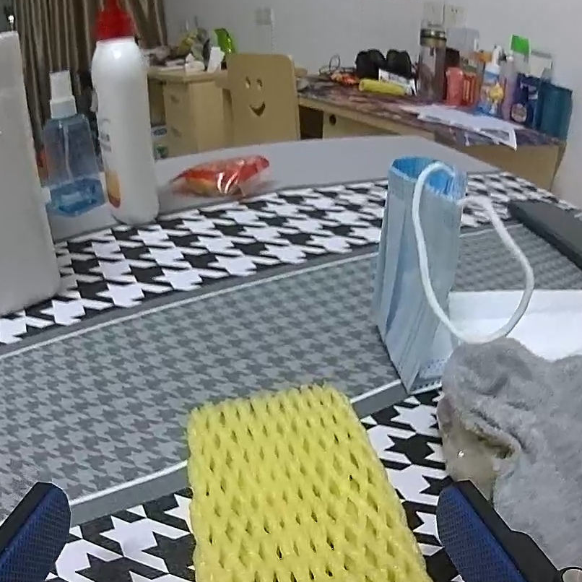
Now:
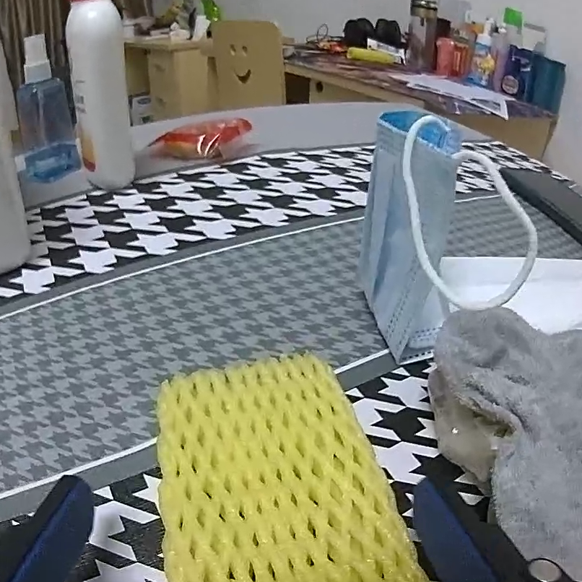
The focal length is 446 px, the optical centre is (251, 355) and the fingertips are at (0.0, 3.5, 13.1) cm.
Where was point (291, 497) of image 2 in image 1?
[311, 513]
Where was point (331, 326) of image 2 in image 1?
[347, 358]
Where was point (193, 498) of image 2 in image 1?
[222, 515]
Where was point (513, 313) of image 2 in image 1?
[517, 342]
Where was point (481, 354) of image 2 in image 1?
[484, 383]
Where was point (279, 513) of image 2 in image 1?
[300, 528]
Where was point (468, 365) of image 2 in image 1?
[473, 393]
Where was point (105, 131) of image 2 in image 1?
[131, 169]
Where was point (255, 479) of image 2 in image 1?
[278, 497]
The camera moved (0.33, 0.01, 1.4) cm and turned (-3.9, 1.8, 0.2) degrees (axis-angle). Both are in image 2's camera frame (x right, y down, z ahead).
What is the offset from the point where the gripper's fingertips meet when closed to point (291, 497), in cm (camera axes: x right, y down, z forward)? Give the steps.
Same point in image 1: (311, 513)
Lens distortion: too large to triangulate
Depth ≈ 12.1 cm
Right of the camera = (x - centre x) · depth / focal length = (291 - 251) · 12.1 / 446 = 1.1 cm
Down from the camera = (y - centre y) · depth / focal length = (497 - 355) · 12.1 / 446 = 3.9 cm
Offset = (right, down, depth) - fingertips = (1.1, 3.9, 12.1) - (0.0, 3.5, 13.1) = (1.1, 0.4, -1.0) cm
Between the fingers? yes
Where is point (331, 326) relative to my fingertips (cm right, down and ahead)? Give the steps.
Same point in image 1: (347, 358)
Lens distortion: small
Corrected for the turn = (347, 358) rotated by (3.9, -1.8, -0.2) degrees = (333, 327)
Shift in x = 333 - 331 = 2 px, too small to triangulate
Depth ≈ 19.4 cm
Right of the camera = (x - centre x) · depth / focal length = (331 - 251) · 19.4 / 446 = 3.5 cm
Down from the camera = (y - centre y) · depth / focal length = (326 - 355) · 19.4 / 446 = -1.3 cm
Offset = (right, down, depth) - fingertips = (3.5, -1.3, 19.4) - (0.0, 3.5, 13.1) = (3.5, -4.8, 6.3) cm
Between the fingers? no
